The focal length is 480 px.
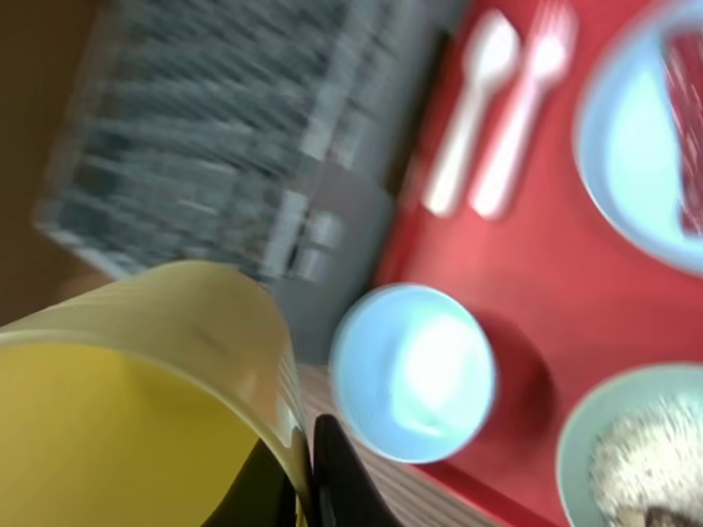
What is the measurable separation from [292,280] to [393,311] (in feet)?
0.263

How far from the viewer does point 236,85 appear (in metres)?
0.547

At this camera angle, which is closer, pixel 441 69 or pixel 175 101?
pixel 441 69

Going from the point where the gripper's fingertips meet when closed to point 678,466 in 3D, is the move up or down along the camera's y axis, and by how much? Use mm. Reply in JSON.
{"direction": "down", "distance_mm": 73}

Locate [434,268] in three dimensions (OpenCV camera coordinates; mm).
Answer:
(65, 4, 387)

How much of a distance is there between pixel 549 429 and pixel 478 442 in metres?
0.049

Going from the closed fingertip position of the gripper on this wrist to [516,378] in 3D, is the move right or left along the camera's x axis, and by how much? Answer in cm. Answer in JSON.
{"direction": "right", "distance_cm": 12.1}

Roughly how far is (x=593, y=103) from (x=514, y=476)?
252 mm

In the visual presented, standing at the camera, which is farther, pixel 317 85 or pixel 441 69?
pixel 317 85

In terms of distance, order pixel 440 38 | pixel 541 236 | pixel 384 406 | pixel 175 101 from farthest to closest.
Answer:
pixel 175 101 > pixel 440 38 > pixel 384 406 > pixel 541 236

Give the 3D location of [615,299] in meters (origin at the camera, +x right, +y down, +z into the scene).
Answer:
(0.164, 0.022, 0.314)

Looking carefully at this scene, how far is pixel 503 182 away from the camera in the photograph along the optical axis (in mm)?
364

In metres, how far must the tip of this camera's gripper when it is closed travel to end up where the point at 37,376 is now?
0.063

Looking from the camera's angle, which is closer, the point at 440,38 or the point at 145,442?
the point at 145,442

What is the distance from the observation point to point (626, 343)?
0.306 metres

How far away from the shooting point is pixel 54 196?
63.1 centimetres

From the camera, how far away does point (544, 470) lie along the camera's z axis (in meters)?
0.314

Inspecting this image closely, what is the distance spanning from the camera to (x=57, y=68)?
0.734 metres

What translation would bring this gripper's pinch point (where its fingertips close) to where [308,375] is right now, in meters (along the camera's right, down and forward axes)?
(-0.031, 0.069, 0.343)

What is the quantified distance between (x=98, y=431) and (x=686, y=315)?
0.312 m

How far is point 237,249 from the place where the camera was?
511 mm

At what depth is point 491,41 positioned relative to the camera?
39.0 centimetres

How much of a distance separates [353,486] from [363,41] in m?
0.353

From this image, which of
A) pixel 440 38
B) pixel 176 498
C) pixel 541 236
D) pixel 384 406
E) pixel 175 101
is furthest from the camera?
pixel 175 101

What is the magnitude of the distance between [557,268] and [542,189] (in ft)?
0.192

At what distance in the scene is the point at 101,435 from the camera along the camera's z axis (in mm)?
118

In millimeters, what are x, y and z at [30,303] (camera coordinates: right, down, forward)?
(-561, 70, 773)
